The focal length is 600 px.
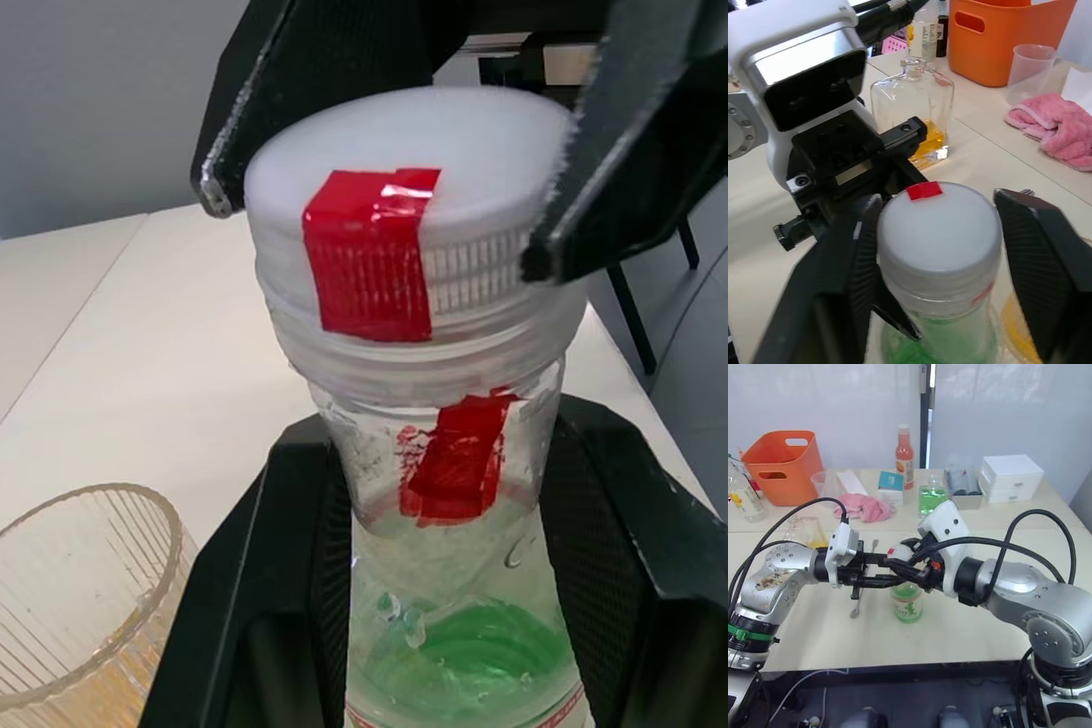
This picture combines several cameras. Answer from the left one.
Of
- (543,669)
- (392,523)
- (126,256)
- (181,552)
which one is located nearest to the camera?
(392,523)

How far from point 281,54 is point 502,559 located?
2.92 inches

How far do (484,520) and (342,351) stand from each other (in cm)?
3.3

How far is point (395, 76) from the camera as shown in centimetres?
8.7

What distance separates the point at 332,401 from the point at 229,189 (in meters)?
0.027

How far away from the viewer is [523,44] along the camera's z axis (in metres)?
0.105

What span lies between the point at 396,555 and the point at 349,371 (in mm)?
37

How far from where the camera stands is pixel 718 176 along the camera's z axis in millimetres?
59

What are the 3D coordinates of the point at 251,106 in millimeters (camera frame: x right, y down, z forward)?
(-13, -29, 68)

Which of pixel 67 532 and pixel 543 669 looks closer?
pixel 543 669

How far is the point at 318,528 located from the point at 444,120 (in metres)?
0.046

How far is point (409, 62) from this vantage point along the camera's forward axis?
3.49 inches

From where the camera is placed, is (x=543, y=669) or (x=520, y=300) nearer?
(x=520, y=300)

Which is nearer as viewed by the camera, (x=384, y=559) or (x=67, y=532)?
(x=384, y=559)

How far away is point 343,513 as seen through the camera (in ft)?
0.246

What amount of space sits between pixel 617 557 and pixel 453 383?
0.97 inches

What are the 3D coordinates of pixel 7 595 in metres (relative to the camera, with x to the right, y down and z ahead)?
(-0.106, 0.069, 0.180)

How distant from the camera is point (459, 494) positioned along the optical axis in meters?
0.073

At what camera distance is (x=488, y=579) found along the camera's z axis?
0.092 m

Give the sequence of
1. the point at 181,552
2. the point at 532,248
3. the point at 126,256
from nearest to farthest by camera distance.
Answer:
the point at 532,248 < the point at 181,552 < the point at 126,256

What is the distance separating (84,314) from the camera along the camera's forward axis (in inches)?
20.35

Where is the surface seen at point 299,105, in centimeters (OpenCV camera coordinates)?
(-0.8, -3.2, 7.4)

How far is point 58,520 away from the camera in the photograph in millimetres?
191
